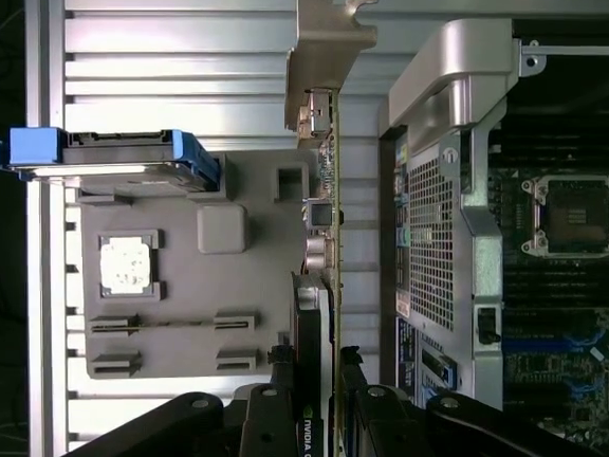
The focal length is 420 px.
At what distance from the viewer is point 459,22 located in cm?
23.1

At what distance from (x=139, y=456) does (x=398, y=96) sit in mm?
297

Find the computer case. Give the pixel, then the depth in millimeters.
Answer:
[431, 221], 292 millimeters

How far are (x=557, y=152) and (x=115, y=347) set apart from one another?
44.5 cm

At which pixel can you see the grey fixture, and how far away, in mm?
(188,326), 362 mm

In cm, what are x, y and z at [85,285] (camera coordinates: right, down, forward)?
(-20.3, 5.2, 37.6)

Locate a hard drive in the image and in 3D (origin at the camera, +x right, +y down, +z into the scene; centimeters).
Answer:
(103, 151), at (-11.5, -4.4, 23.4)

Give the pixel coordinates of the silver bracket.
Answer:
[324, 53]

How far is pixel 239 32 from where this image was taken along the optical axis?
15.55 inches

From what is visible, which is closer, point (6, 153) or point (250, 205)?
point (6, 153)

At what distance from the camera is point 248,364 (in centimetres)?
36.4

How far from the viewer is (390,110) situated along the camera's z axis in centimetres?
34.3

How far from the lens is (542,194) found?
380mm

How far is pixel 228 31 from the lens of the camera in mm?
395

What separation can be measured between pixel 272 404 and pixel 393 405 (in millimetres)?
30

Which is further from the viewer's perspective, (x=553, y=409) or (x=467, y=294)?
(x=553, y=409)

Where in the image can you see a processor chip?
[127, 266]

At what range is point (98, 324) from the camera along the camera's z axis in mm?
355

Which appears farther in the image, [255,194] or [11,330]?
[11,330]

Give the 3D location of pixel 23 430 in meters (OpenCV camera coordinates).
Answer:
(-0.865, 0.621, 1.229)

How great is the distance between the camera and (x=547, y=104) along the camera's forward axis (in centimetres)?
36.5

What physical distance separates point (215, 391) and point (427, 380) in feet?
0.64
